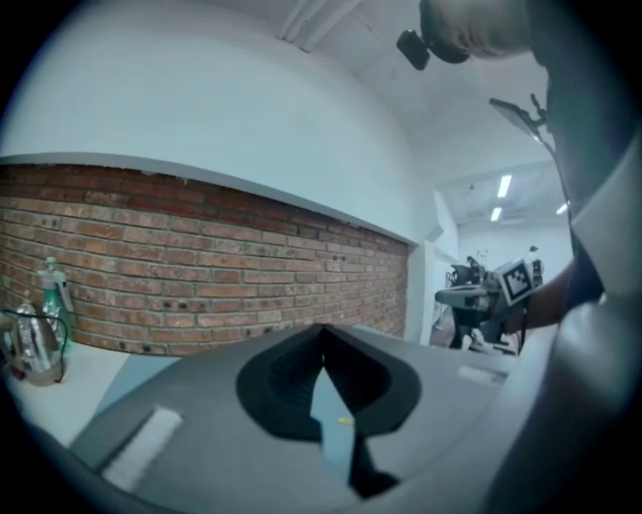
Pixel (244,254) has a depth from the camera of 55.2 centimetres.
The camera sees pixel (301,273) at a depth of 70.7 centimetres.
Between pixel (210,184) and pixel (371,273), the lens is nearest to pixel (210,184).
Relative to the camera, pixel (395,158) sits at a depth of 120.8 centimetres.
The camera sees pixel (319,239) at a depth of 78.4 centimetres.
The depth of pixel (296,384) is 7.2 centimetres.
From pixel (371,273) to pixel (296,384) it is 106.1 centimetres.
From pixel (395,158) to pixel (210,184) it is 148.2 centimetres.
